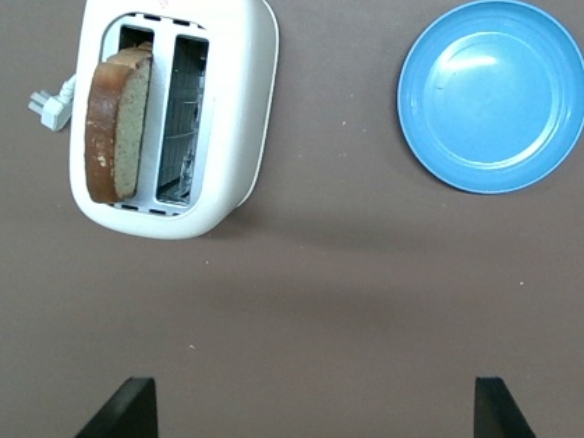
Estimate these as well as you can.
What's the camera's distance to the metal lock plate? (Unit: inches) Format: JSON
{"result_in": null}

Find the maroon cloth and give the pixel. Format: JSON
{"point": null}

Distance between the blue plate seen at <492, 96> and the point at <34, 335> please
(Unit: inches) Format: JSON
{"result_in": 22.4}

